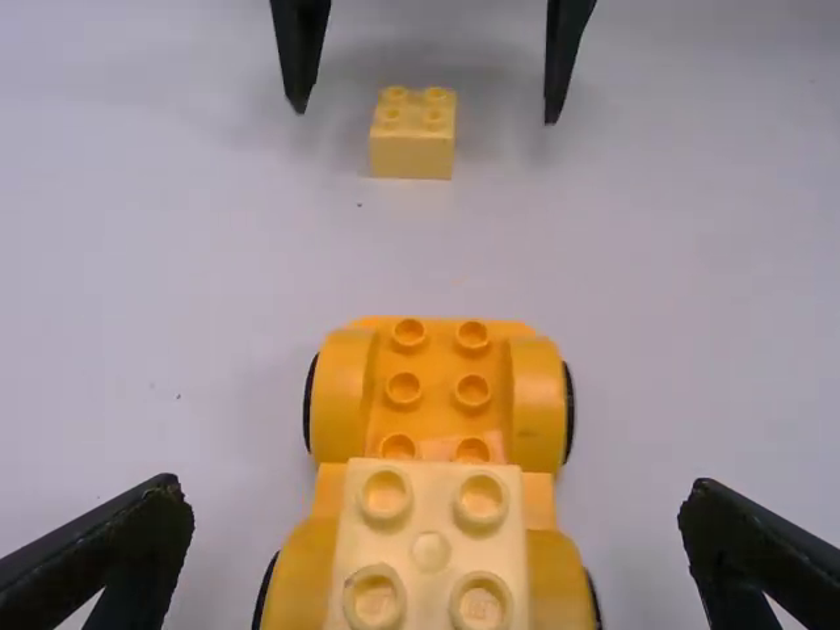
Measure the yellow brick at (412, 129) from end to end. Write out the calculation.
Physical span ≈ 3.7 cm
Edges: (411, 178), (413, 91)
Apparent span = √((413 − 411)² + (178 − 91)²) = 87 px
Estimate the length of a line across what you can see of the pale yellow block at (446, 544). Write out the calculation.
Physical span ≈ 3.1 cm
Edges: (336, 544), (525, 544)
Apparent span = 525 − 336 = 189 px
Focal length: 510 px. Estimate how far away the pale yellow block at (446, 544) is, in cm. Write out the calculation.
Distance = focal length × physical span ÷ apparent span = 510 × 3.1 ÷ 189 = 8.4 cm
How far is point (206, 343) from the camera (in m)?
0.158
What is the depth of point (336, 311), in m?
0.166
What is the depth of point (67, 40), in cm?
28.4
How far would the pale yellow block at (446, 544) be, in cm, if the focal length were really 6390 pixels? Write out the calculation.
Distance = focal length × physical span ÷ apparent span = 6390 × 3.1 ÷ 189 = 104.8 cm
